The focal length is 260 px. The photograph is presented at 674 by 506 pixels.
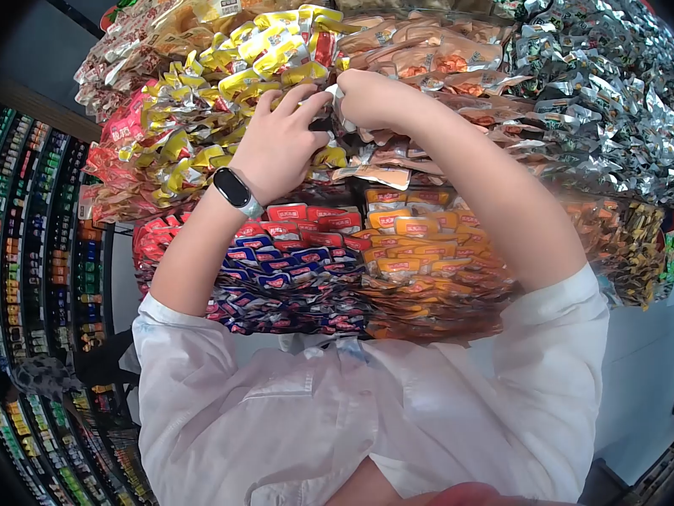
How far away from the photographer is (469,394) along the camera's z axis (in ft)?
0.638

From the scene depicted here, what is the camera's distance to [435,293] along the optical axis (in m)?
0.425

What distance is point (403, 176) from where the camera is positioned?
26.8 cm

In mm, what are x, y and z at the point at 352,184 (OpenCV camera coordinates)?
(24, -109, 403)

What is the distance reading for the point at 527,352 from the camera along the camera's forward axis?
0.171 metres

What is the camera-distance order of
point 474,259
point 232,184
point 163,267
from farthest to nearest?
point 474,259
point 163,267
point 232,184

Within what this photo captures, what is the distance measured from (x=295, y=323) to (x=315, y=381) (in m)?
0.227

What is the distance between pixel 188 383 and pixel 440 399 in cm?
25.7

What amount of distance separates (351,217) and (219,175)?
10.03 inches

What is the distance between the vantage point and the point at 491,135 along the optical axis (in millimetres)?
254

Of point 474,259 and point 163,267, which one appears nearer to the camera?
point 163,267

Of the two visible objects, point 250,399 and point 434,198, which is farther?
point 434,198

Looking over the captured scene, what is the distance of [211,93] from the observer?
291 millimetres

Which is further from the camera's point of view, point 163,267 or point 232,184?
point 163,267

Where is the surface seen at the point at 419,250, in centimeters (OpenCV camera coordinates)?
(13.1, -0.4, 40.1)

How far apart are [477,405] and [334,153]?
32.3cm

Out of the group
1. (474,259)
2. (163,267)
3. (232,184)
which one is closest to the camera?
(232,184)

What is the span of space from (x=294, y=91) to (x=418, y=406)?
1.154 ft

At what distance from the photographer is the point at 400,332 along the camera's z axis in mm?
435

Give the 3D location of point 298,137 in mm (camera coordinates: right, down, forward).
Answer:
(-39, -117, 243)

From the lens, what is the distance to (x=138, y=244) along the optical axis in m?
0.528

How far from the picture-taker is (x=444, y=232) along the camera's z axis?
0.403m

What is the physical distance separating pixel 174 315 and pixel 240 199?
0.549ft
